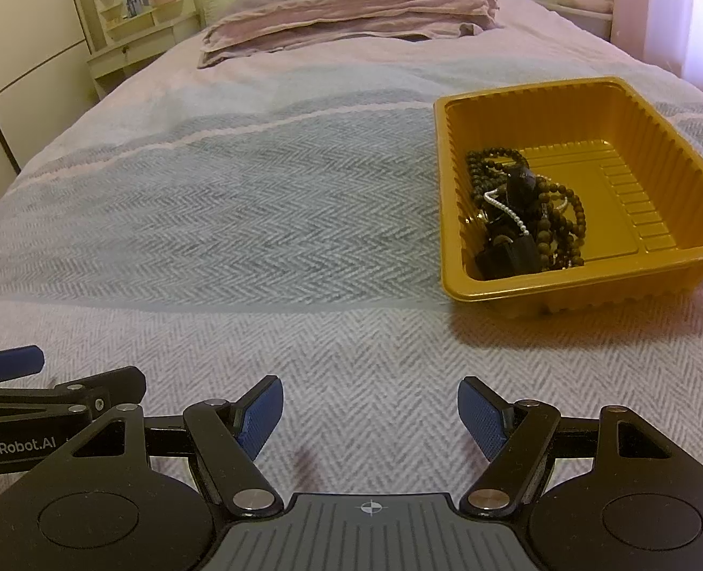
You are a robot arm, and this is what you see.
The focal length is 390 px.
For this image, determine the depth of the small vanity shelf seen at (140,19). -> Approx. 1595 mm.
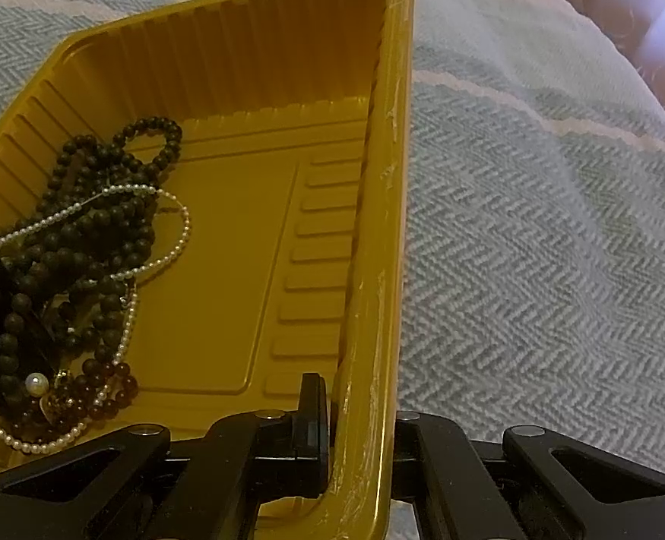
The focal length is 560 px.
For this image, determine the depth of the gold tray seen at (212,84). -> Approx. 304 mm.
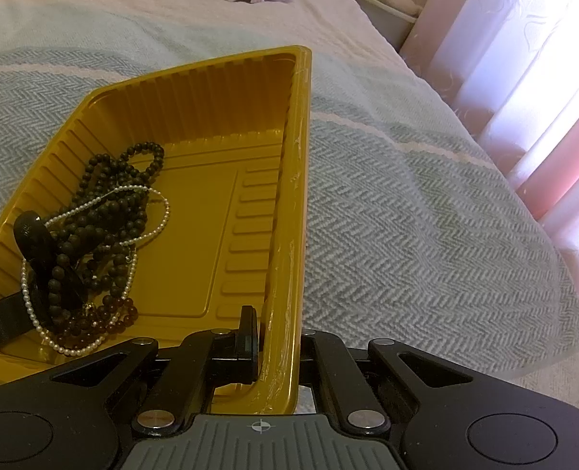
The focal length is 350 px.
For this image, determine the depth of the yellow plastic tray seen at (289,196). -> Approx. 143 mm.
